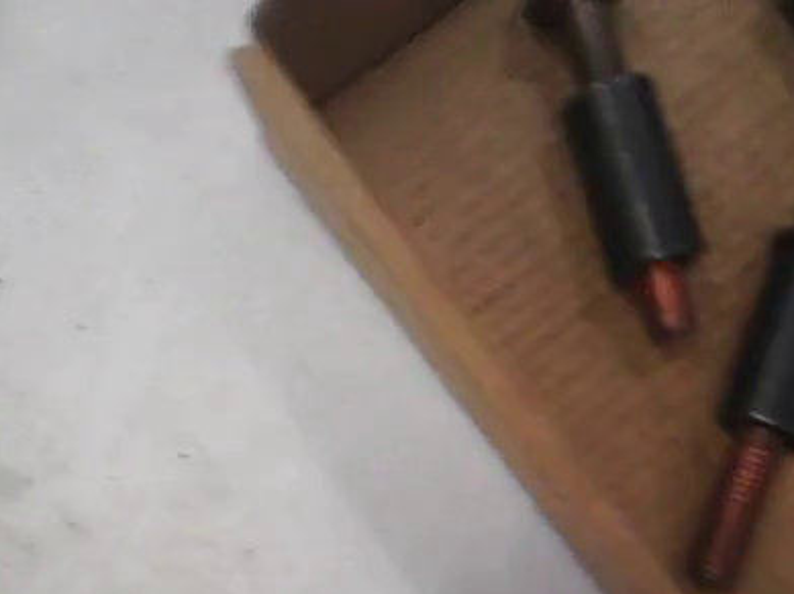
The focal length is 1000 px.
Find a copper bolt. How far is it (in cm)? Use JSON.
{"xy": [756, 454], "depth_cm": 18.4}
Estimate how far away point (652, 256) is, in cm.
18.2
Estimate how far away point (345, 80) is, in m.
0.20
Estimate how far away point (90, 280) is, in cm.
19.6
